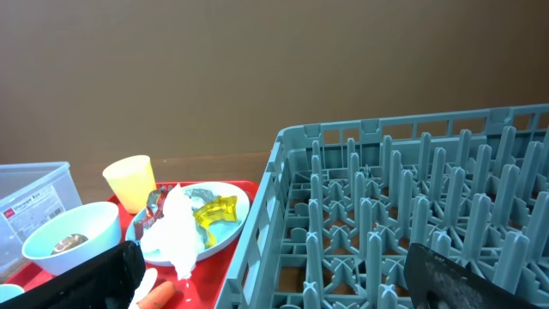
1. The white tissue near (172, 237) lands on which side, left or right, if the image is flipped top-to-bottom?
left
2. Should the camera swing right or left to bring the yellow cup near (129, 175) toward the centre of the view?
left
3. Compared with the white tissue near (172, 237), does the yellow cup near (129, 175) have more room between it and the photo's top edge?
no
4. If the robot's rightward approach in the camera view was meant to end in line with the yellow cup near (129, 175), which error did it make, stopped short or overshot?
overshot
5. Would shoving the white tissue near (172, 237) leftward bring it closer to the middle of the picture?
no
